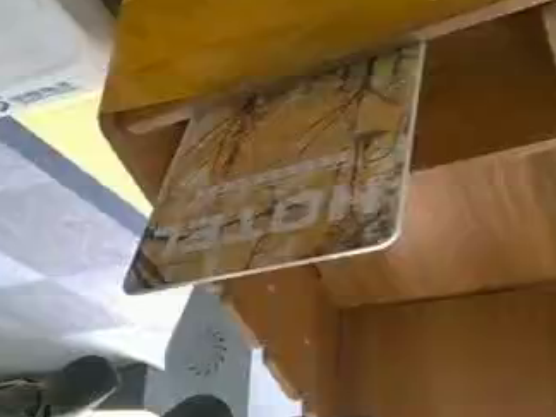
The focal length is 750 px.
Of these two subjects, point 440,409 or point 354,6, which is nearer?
point 354,6

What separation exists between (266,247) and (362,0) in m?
0.059

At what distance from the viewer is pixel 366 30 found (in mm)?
150

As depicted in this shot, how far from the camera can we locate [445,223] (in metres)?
0.232

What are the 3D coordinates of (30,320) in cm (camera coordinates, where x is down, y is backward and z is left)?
(41.5, -267.1, 92.6)

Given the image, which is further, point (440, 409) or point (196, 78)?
point (440, 409)

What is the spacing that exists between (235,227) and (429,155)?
0.053 metres

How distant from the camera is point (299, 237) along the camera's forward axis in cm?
12.2

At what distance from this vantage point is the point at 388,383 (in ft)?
0.806

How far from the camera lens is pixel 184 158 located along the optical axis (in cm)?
15.8

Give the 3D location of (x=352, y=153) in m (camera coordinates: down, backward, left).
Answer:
(-0.009, -0.132, -0.012)

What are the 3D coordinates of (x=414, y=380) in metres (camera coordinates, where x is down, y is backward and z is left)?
(0.055, -0.242, -0.043)

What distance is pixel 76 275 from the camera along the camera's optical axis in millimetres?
2298

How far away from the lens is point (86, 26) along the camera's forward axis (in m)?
0.206

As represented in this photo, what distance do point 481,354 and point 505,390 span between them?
0.014 meters

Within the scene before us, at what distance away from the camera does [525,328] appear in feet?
0.770

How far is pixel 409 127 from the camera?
12.9 cm

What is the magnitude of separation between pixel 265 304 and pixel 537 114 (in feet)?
0.327

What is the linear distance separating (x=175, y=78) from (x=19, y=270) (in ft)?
7.434

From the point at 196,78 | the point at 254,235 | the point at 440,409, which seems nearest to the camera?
the point at 254,235

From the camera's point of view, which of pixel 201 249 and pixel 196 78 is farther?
pixel 196 78

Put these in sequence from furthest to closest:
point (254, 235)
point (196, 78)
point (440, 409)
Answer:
1. point (440, 409)
2. point (196, 78)
3. point (254, 235)

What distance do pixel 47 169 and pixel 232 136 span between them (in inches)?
66.57
